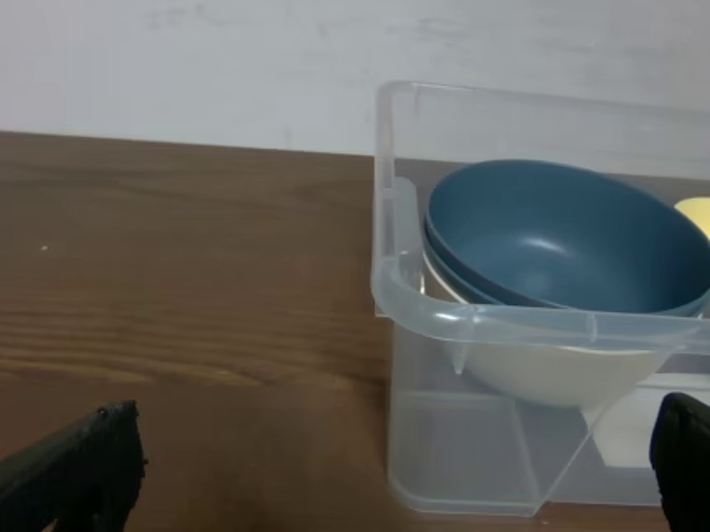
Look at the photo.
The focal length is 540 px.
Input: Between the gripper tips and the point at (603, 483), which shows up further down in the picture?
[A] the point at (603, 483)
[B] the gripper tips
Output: A
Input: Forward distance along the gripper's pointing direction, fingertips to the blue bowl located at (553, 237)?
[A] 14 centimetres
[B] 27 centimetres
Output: B
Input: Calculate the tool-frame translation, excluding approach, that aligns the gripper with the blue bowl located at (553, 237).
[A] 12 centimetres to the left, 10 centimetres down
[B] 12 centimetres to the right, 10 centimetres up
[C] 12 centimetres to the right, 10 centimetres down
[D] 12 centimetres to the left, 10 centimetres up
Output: C
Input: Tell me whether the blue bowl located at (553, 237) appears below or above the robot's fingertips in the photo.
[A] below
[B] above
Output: B
